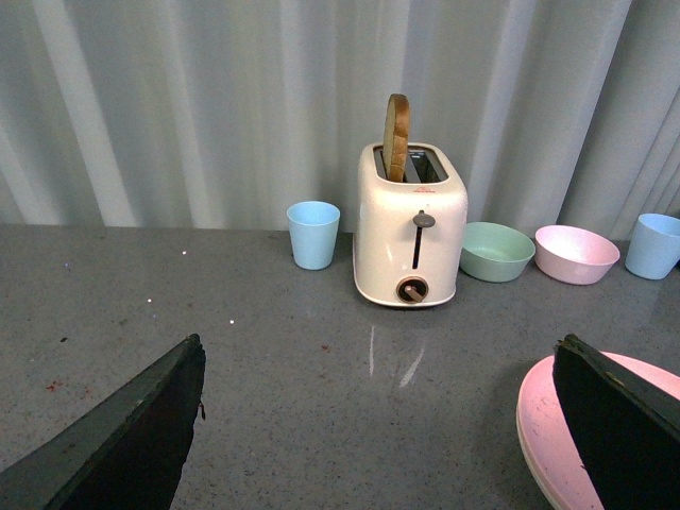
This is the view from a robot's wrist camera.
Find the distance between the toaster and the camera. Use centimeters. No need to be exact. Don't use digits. forty-eight centimetres
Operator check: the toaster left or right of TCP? right
